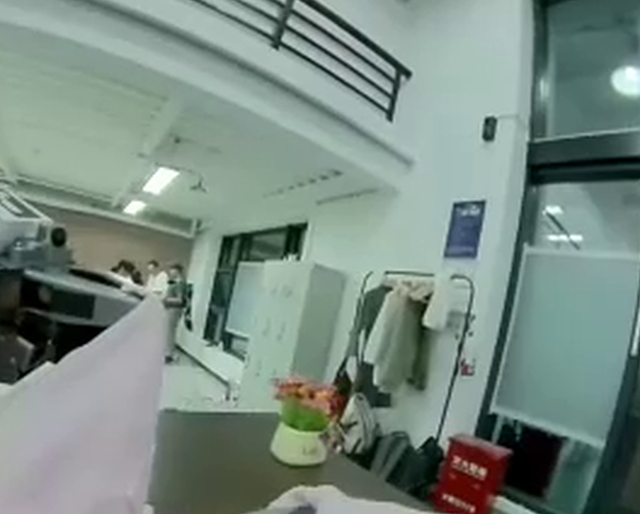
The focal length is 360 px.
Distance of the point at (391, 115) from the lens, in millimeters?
3562 mm.
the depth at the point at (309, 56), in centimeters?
299.7 cm.
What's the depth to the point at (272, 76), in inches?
98.5 in.
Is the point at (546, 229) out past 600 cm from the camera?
No.
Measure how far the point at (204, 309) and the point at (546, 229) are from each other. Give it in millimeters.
5796 mm.
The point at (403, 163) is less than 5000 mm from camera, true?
Yes.
